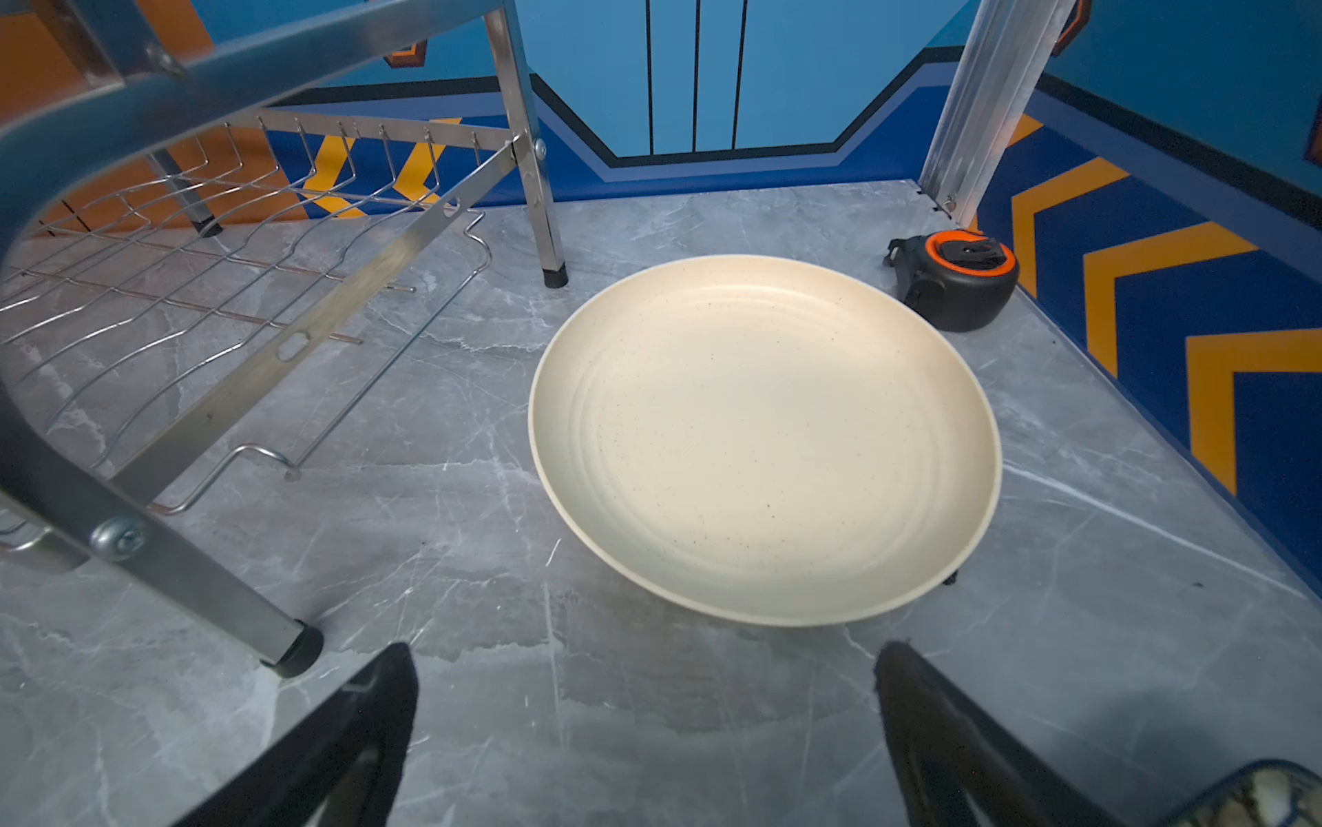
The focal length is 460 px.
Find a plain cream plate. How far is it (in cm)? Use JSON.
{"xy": [764, 426], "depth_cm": 22.2}
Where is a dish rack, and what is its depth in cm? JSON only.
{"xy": [162, 297], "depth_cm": 32.2}
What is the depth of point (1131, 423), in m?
0.222
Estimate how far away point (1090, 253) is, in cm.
31.3
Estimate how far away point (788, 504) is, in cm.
19.6
